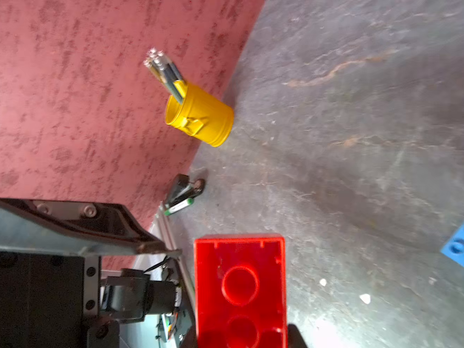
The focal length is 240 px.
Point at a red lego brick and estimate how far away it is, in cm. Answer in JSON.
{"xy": [240, 265], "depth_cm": 7.9}
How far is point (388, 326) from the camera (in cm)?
21.7
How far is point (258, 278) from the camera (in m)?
0.079
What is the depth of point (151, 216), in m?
0.744
